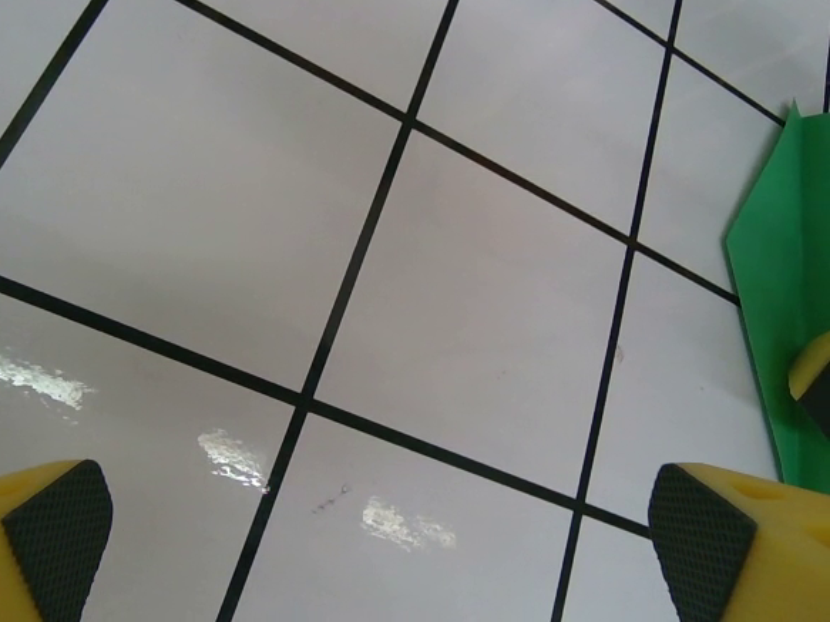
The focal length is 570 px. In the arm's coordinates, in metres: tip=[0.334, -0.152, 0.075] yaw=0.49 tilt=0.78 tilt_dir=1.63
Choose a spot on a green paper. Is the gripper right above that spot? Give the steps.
Green paper: at (778, 241)
Spot straight below the gripper: (284, 460)
Offset right in the image ≈ 0.217 m
Offset up in the image ≈ 0.087 m
Image right, in the arm's axes = (cos(yaw), sin(yaw)) = (cos(0.49), sin(0.49)) = (0.882, 0.471)
Image up, in the arm's axes = (-sin(yaw), cos(yaw)) = (-0.471, 0.882)
Move = offset right × image right + offset up × image up = 0.217 × (0.882, 0.471) + 0.087 × (-0.471, 0.882) = (0.150, 0.179) m
New position = tip + move = (0.334, -0.152) + (0.150, 0.179) = (0.484, 0.027) m
Length of the move = √(0.150² + 0.179²) = 0.234 m
Lined up (within 0.02 m)? 0.234 ≥ 0.02, so no
